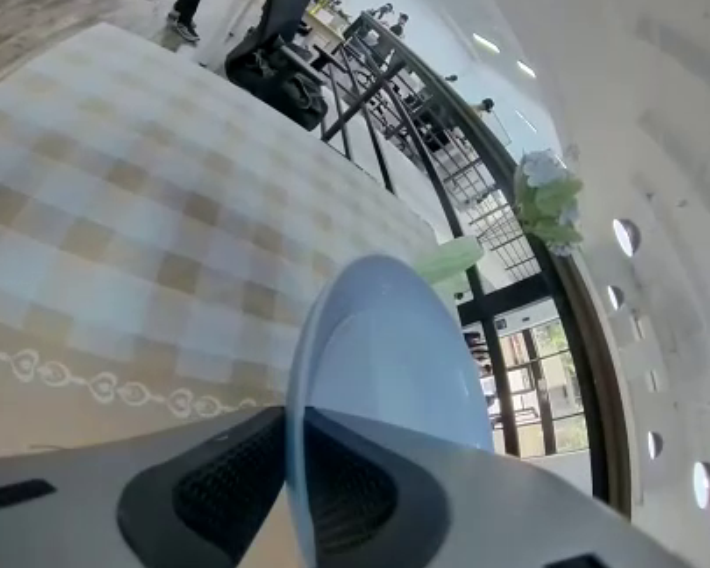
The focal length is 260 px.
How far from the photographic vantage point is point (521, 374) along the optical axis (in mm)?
4960

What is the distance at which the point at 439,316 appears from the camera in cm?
22.7

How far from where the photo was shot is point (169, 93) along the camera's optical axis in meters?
0.220

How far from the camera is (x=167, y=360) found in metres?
0.144

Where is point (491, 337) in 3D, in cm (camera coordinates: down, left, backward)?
(12.9, -33.8, -63.6)

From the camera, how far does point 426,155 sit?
0.951 meters

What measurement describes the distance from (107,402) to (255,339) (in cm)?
11.8

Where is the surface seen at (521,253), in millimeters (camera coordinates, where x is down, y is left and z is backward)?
(-608, -3487, -5285)

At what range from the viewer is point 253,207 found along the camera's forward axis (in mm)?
257

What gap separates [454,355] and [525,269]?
6485mm

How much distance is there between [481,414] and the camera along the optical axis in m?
0.218

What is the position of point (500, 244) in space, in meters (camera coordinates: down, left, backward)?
(-0.744, -2.863, -5.041)

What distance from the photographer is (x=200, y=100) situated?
25.5cm

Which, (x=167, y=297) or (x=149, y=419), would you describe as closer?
(x=149, y=419)

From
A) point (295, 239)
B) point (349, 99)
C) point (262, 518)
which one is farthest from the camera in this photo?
point (349, 99)

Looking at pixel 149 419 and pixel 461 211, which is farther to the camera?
pixel 461 211

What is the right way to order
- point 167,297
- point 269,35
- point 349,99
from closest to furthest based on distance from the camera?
point 167,297 < point 269,35 < point 349,99

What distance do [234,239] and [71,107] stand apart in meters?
0.212

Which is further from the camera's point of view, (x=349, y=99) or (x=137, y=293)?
(x=349, y=99)

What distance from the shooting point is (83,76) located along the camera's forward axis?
13.8cm

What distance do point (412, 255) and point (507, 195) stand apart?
1.253 ft

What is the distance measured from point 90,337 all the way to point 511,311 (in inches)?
29.22
